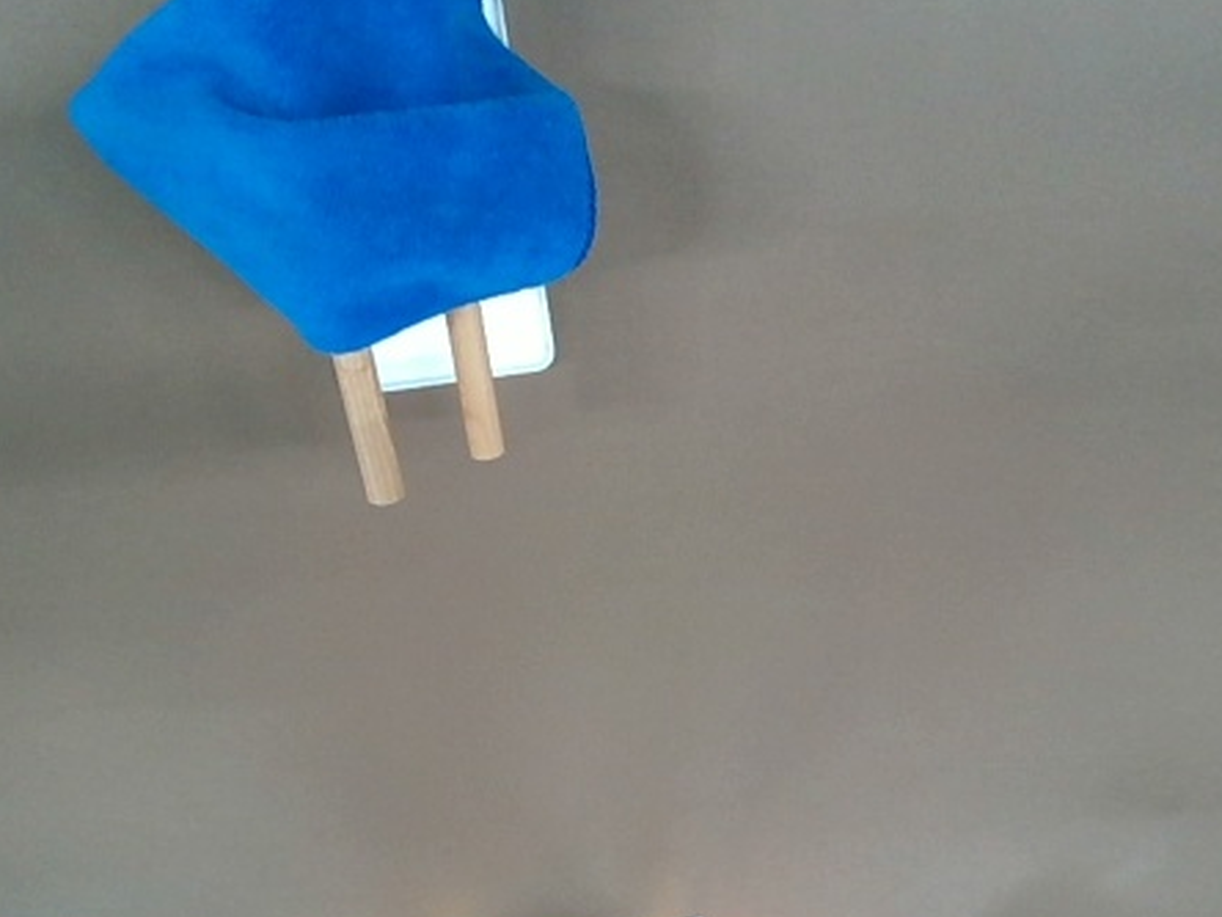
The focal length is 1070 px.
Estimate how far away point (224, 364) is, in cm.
52.0
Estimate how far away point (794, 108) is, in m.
0.487
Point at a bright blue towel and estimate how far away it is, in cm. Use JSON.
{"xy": [320, 108], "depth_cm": 34.6}
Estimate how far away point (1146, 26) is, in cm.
48.4
